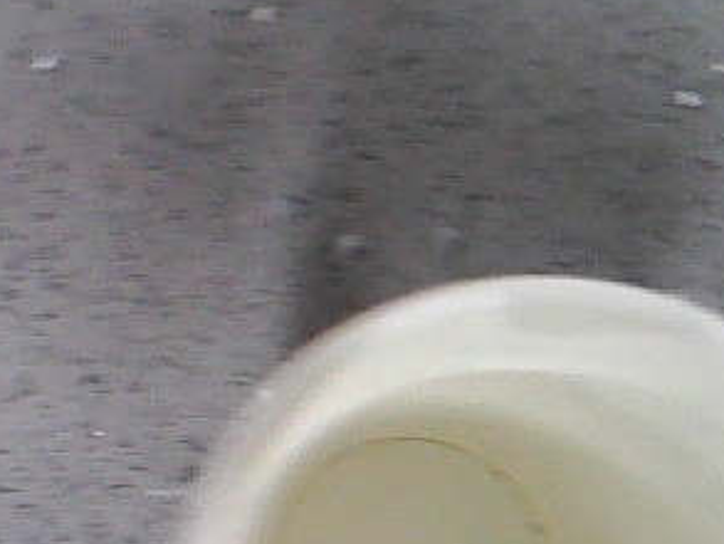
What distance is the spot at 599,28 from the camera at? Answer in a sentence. Measured from the camera, the spot at 599,28 is 28.3 centimeters away.
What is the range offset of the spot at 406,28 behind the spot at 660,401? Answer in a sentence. The depth gap between the spot at 660,401 and the farther spot at 406,28 is 11.4 centimeters.
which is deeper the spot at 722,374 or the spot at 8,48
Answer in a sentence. Of the spot at 722,374 and the spot at 8,48, the one with the larger depth is the spot at 8,48.
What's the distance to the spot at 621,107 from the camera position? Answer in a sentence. The scene depth at the spot at 621,107 is 27.9 centimeters.
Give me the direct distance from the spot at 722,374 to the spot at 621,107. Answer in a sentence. distance from the spot at 722,374 to the spot at 621,107 is roughly 13.7 centimeters
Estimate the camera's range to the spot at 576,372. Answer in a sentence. Relative to the camera, the spot at 576,372 sits at a depth of 16.7 centimeters.
